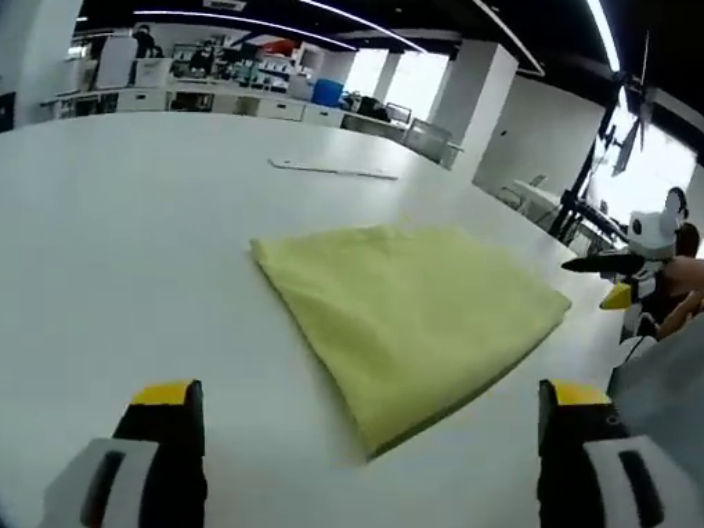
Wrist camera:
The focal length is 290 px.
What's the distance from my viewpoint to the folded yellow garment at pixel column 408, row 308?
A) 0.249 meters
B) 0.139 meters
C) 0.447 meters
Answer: A)
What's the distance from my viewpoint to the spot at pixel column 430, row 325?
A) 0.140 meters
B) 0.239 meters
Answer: B)
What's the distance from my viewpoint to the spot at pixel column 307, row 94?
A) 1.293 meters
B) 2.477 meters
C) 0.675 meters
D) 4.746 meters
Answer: B)
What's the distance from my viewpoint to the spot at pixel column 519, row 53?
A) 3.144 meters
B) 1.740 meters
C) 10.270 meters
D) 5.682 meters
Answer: A)
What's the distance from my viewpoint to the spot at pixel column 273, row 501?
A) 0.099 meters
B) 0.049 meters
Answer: A)
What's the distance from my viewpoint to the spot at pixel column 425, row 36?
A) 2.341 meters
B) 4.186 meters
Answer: B)
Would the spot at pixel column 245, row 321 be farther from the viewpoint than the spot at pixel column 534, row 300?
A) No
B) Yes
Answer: A)
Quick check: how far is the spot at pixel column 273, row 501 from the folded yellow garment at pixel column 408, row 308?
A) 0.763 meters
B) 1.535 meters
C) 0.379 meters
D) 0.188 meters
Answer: D)
